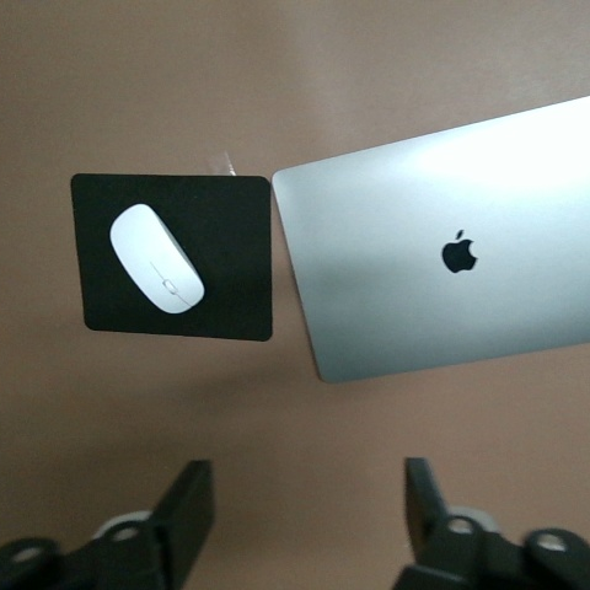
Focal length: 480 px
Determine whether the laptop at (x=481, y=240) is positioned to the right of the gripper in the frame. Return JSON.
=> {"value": true}
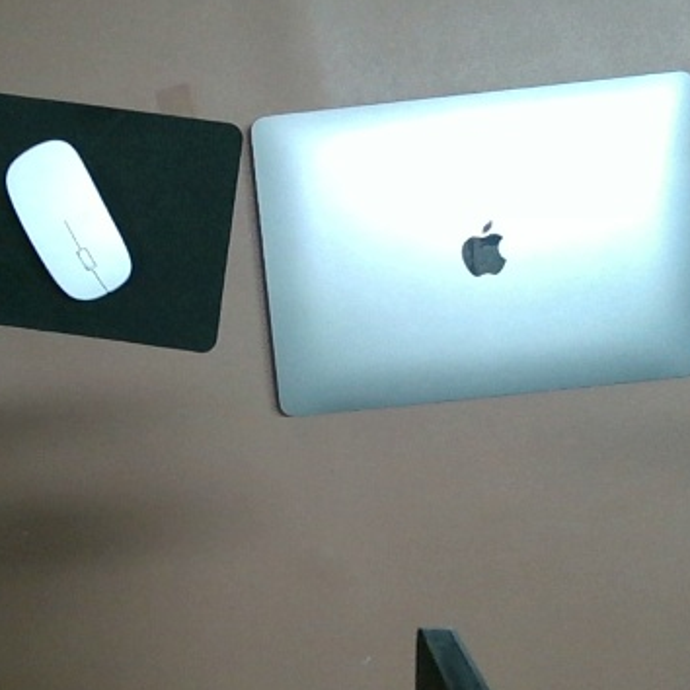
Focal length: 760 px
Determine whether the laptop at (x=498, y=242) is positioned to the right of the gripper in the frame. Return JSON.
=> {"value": true}
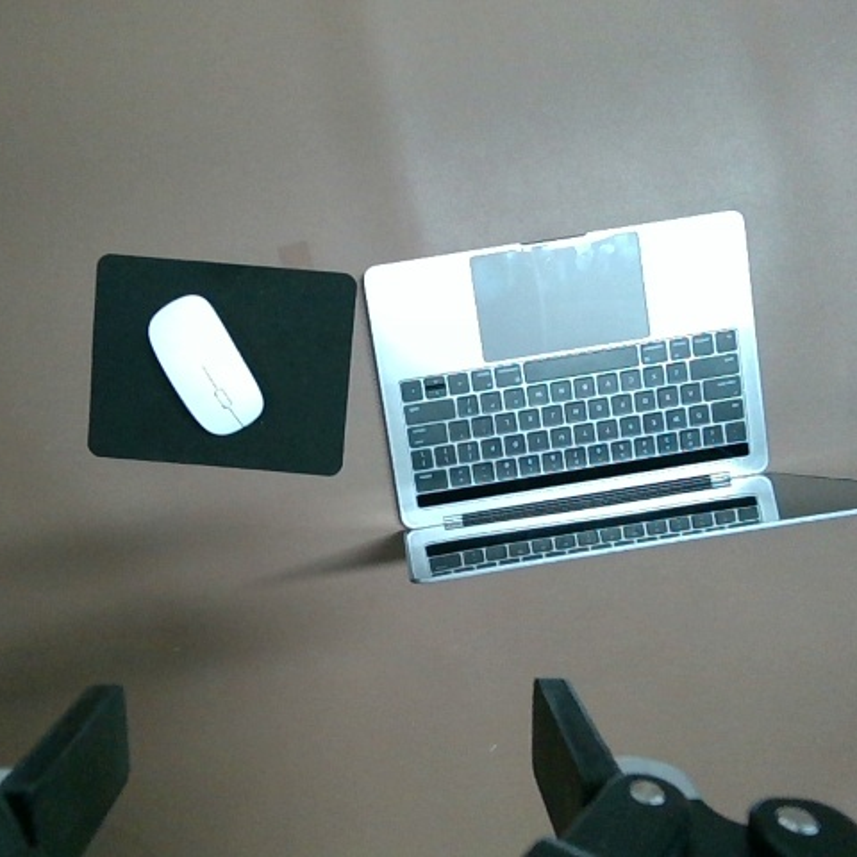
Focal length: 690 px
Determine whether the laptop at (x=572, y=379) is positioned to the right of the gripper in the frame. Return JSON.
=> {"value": true}
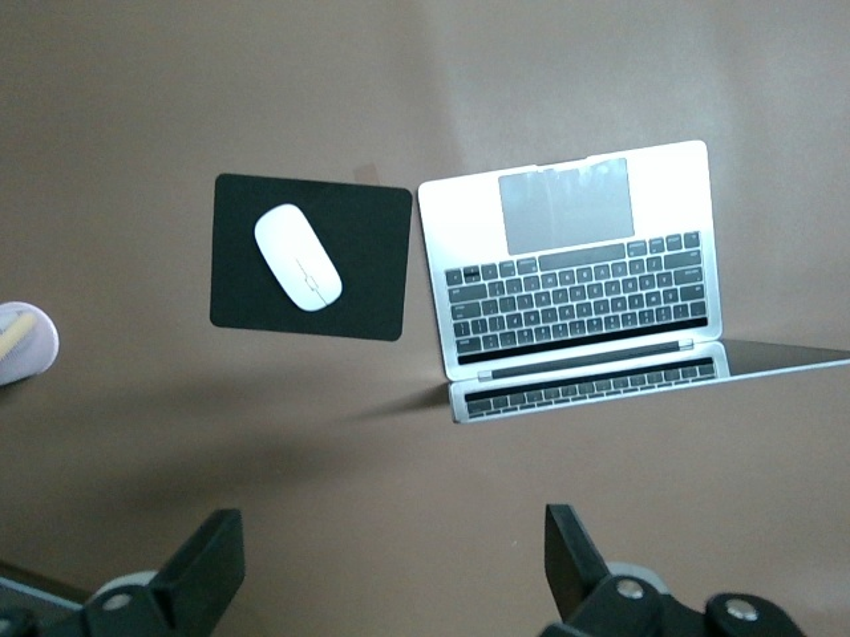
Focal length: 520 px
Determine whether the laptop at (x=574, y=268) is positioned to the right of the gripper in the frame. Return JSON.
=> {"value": true}
